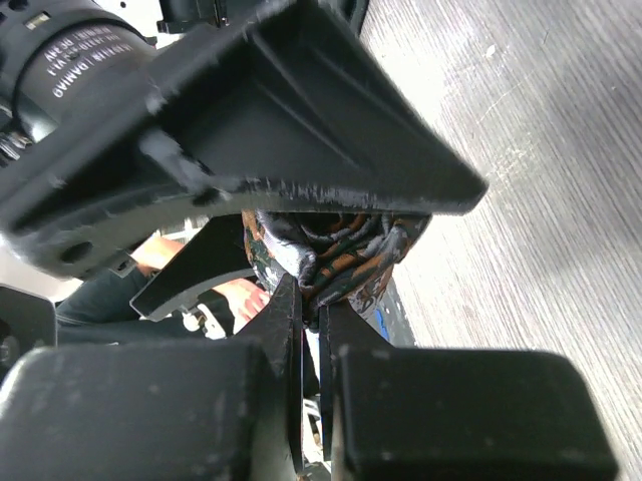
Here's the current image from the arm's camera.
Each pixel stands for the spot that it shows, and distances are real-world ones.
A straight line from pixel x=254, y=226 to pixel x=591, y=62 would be 12.3 centimetres long.
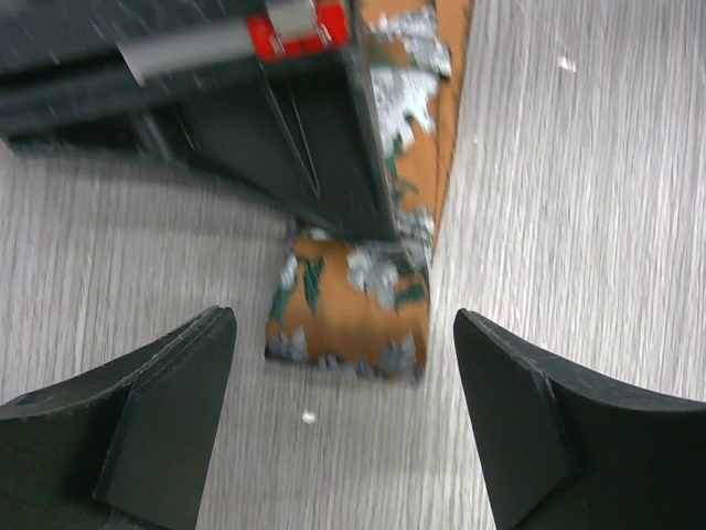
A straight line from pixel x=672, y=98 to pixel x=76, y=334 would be 27.0 centimetres long.
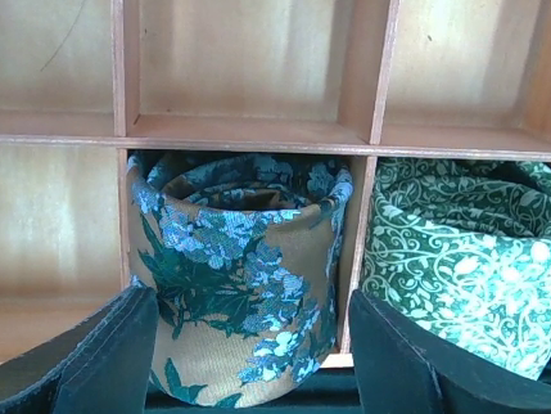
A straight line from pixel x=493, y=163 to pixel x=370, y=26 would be 7.7 centimetres long.
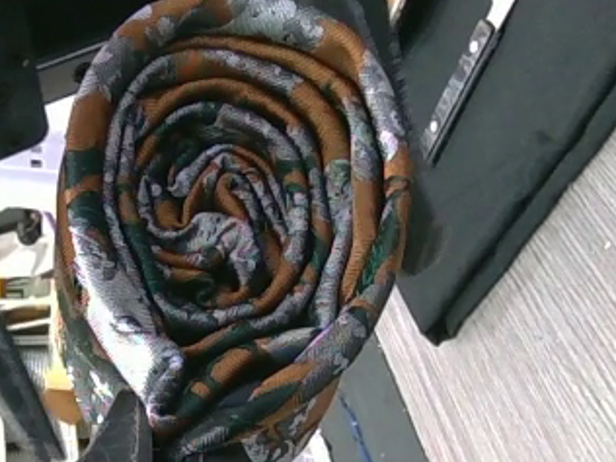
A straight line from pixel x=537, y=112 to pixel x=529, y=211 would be 4.4 centimetres long.
